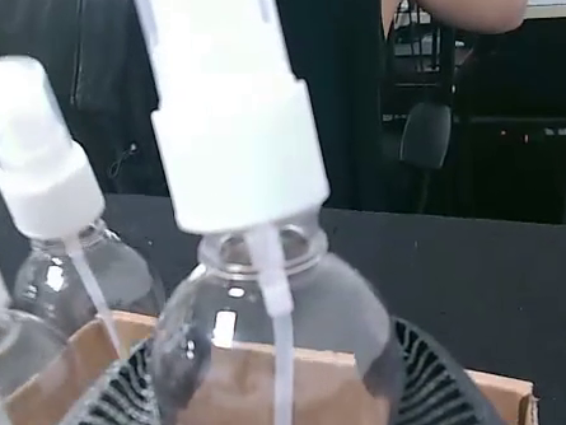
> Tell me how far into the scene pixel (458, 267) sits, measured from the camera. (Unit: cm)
28.8 cm.
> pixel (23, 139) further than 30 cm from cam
No.
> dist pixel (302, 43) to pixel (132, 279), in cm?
40.3 cm.
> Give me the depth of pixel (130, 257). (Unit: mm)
169 mm.
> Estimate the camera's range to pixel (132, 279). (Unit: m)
0.167 m.
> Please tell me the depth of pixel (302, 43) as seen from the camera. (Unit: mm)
527 mm.
